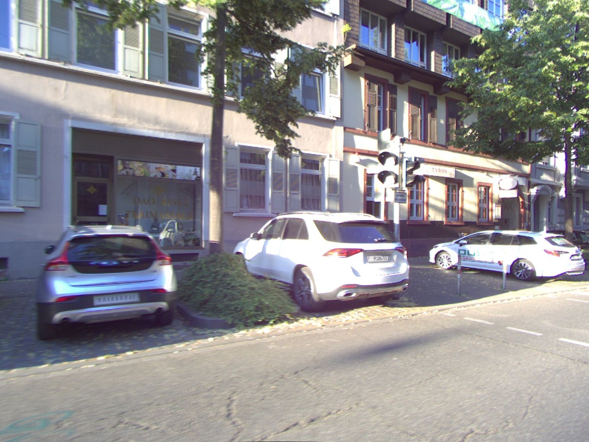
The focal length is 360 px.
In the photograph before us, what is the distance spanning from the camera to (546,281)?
1034 cm

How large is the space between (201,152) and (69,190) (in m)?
4.08

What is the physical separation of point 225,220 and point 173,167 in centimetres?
240

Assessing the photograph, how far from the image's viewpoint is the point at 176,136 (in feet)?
37.8

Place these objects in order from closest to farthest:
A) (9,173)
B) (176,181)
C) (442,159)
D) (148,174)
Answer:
(9,173) < (148,174) < (176,181) < (442,159)

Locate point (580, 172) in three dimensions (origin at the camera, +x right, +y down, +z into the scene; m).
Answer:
(19.26, -3.11, 25.15)

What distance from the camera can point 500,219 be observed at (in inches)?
941

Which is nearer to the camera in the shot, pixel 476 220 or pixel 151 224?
pixel 151 224

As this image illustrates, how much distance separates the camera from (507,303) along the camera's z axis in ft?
24.5

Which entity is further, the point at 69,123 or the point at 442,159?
the point at 442,159

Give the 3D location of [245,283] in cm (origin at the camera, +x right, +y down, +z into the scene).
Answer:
(-84, 102, 615)

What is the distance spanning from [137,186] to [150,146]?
1438mm

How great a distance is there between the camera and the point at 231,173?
1247 centimetres

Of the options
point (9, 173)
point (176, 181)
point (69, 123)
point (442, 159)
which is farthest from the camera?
point (442, 159)

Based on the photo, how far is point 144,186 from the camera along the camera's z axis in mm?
11847

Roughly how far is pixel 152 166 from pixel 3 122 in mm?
3917

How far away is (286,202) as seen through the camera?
13650mm

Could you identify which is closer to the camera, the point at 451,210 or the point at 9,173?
the point at 9,173

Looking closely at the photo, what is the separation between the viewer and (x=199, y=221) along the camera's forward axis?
39.2 ft

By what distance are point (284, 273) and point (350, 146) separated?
933cm

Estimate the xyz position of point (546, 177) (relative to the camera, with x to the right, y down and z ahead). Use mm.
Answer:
(16250, -2684, 24008)

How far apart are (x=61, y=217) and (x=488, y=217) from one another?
67.6 ft

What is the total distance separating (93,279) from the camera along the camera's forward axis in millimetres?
4442
